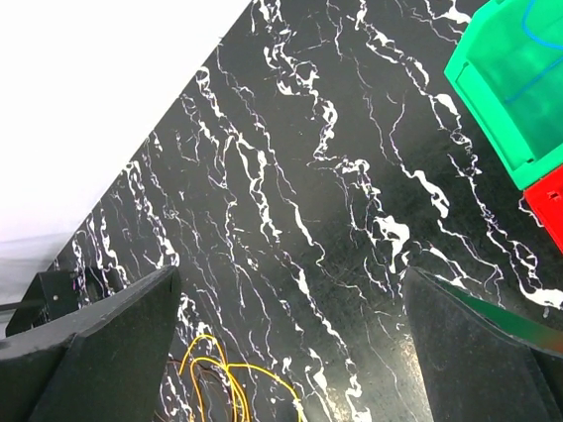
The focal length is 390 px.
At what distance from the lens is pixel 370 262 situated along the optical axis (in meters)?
0.40

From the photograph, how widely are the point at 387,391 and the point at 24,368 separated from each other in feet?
1.26

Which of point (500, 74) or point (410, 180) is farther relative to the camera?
point (410, 180)

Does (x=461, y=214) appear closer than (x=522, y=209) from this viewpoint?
No

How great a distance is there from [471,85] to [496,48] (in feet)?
0.11

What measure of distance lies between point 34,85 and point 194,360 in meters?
0.41

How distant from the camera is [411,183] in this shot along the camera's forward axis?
37.3 centimetres

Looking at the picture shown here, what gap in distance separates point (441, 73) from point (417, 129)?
54 mm

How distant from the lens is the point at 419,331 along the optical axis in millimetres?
127

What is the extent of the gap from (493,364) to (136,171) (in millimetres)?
651

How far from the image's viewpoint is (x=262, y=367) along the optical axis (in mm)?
480

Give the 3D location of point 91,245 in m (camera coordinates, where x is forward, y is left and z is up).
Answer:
(0.740, 0.358, -0.065)

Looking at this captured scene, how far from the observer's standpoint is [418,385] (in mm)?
361

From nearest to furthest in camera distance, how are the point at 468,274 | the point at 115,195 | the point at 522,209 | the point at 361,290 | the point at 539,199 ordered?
the point at 539,199 < the point at 522,209 < the point at 468,274 < the point at 361,290 < the point at 115,195

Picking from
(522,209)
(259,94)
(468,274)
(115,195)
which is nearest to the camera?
(522,209)

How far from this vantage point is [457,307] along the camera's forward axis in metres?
0.10

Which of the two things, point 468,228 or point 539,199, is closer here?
point 539,199

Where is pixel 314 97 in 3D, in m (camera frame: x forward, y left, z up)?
(0.444, -0.038, 0.129)

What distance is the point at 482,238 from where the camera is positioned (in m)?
0.33

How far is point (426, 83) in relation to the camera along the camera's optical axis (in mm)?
367

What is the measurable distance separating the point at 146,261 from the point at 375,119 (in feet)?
1.41

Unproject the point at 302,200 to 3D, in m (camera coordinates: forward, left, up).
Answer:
(0.450, -0.025, 0.012)

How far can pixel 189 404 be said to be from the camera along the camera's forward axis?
561 millimetres
